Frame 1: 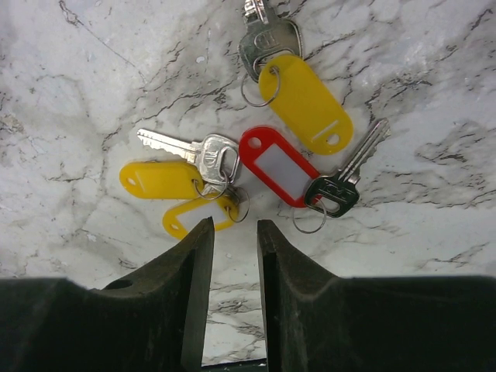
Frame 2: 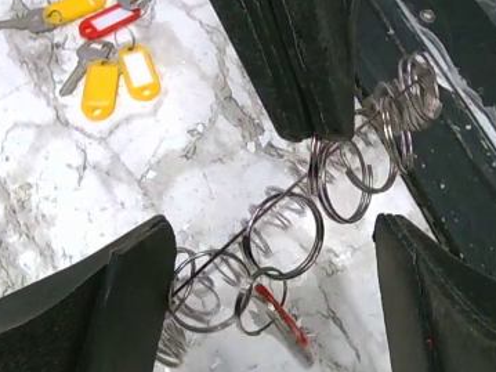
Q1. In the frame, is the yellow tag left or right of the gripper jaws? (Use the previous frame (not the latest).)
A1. left

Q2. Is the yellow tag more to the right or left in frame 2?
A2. left

